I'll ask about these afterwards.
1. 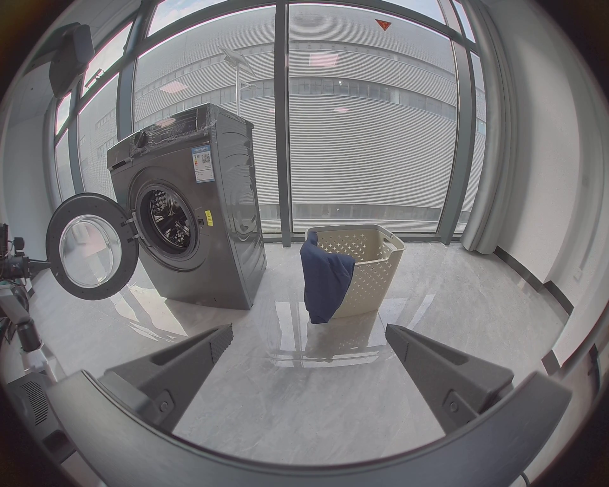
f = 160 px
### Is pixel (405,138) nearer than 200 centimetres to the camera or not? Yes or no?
yes

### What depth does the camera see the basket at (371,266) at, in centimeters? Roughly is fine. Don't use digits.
fifty-six centimetres

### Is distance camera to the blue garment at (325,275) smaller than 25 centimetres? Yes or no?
no

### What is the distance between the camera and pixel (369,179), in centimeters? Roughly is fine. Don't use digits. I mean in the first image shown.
one hundred twenty centimetres

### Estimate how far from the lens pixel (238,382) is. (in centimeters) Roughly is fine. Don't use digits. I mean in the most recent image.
forty-five centimetres

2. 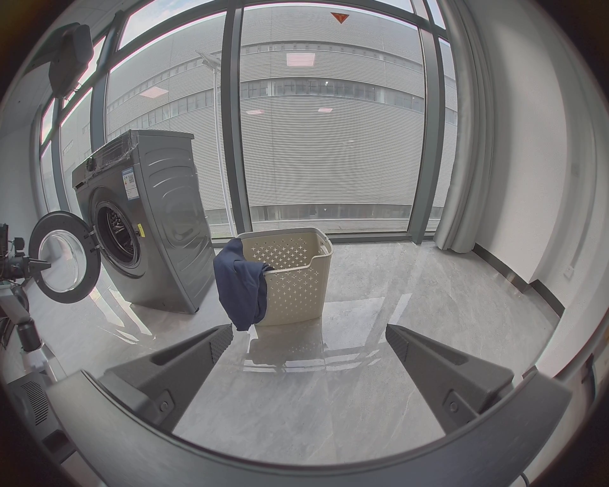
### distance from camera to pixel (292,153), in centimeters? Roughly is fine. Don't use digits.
one hundred nine centimetres

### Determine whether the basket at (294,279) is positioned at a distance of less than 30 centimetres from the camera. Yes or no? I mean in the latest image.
no

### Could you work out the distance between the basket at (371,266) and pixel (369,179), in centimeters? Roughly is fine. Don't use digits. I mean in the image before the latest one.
ninety-one centimetres

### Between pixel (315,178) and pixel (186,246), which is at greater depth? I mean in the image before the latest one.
pixel (315,178)

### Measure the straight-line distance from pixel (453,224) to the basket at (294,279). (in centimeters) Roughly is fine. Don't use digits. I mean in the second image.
one hundred thirty-six centimetres

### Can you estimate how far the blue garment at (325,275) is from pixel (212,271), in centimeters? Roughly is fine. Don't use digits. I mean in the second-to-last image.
forty-five centimetres

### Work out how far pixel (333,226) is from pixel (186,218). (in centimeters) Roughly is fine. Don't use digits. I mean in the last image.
one hundred eight centimetres

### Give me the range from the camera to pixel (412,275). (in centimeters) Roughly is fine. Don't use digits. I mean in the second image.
ninety-six centimetres

